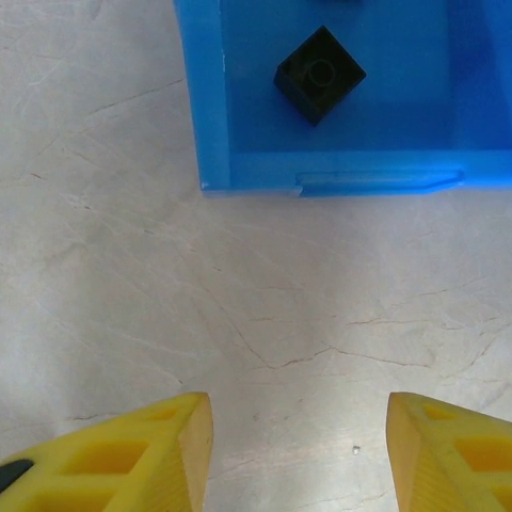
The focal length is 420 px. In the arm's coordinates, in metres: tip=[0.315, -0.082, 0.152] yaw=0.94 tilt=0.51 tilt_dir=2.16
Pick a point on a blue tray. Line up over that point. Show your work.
Blue tray: at (483, 93)
Where the gripper would land: (251, 329)
Error right in the image ≈ 0.119 m
Error up in the image ≈ 0.122 m
Image right, in the arm's axes = (cos(yaw), sin(yaw)) = (cos(0.94), sin(0.94)) = (0.590, 0.808)
Image up, in the arm's axes = (-sin(yaw), cos(yaw)) = (-0.808, 0.590)
Move = error right * image right + error up * image up = 0.119 * (0.590, 0.808) + 0.122 * (-0.808, 0.590) = (-0.028, 0.168) m
Goal = tip + move = (0.315, -0.082) + (-0.028, 0.168) = (0.287, 0.086) m
Length of the move = sqrt((-0.028)^2 + 0.168^2) = 0.170 m
Lined up already (within 0.02 m)? 0.170 >= 0.02, so no
